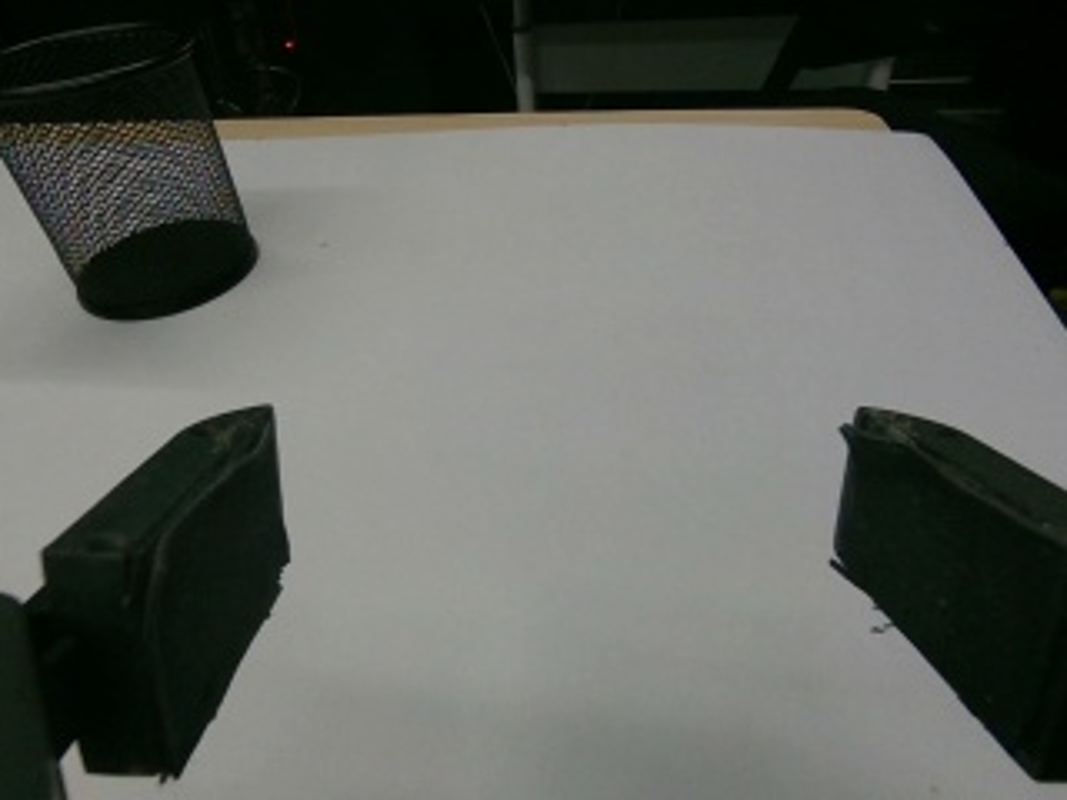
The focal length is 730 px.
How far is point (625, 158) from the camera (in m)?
0.393
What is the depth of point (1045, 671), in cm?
6.7
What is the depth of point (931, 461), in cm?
7.9
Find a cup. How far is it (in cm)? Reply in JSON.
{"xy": [88, 95], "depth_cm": 25.6}
